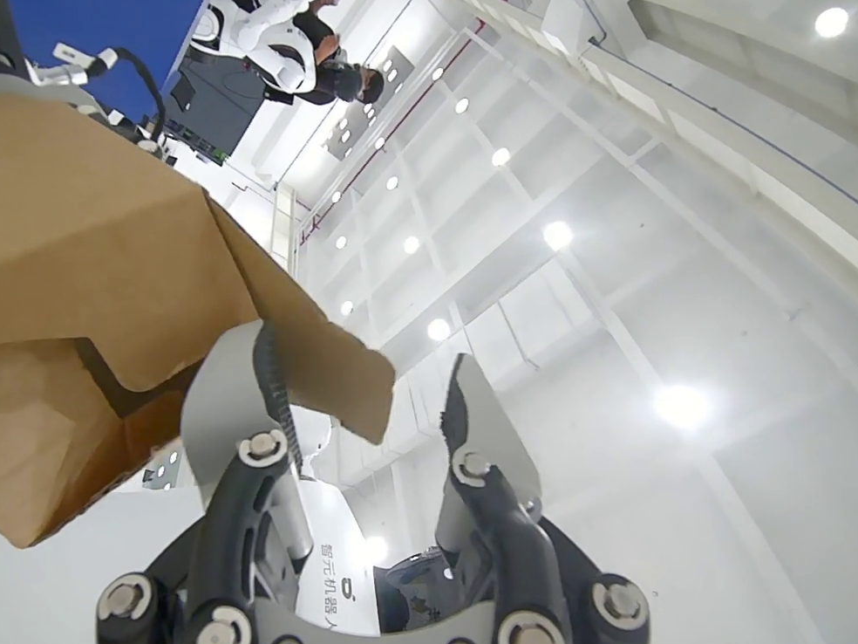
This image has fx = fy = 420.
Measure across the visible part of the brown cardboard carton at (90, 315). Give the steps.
Real size ≈ 11.7 cm
Edge pixels: (27, 99), (136, 470)
Apparent size = √((136 − 27)² + (470 − 99)²) = 387 px
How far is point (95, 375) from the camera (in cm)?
10.6
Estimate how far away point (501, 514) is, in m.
0.080
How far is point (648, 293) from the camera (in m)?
4.168
